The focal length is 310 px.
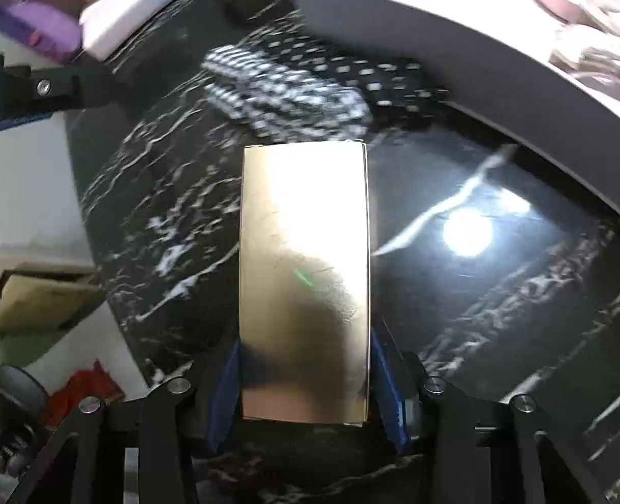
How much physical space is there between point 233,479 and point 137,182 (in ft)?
0.626

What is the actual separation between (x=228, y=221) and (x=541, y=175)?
0.158 metres

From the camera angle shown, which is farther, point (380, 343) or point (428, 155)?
point (428, 155)

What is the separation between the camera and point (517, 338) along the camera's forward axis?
0.379ft

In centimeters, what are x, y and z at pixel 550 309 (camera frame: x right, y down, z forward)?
(11.1, 2.7, 11.2)

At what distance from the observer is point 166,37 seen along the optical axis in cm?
18.4

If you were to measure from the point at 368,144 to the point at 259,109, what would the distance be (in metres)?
0.053

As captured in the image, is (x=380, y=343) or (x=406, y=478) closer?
(x=380, y=343)

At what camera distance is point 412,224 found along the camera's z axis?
132 mm

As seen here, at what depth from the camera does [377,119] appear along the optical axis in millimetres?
139

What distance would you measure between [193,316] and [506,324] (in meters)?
0.154

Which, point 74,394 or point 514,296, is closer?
point 514,296

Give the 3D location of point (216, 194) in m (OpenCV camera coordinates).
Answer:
(-0.049, -0.030, 0.158)

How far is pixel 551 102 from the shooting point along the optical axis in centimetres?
8.1

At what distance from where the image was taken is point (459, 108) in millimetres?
127

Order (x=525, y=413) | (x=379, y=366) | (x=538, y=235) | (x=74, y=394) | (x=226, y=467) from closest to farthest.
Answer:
(x=525, y=413) < (x=379, y=366) < (x=538, y=235) < (x=226, y=467) < (x=74, y=394)

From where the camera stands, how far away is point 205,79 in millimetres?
168

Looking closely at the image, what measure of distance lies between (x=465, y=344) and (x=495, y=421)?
61 mm

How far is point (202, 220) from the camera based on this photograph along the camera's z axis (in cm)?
15.9

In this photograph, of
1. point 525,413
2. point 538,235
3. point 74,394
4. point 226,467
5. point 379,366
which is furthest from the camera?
point 74,394

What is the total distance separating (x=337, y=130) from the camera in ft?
0.395

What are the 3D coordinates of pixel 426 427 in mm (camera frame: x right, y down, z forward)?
(29, 44, 66)

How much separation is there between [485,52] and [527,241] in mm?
84
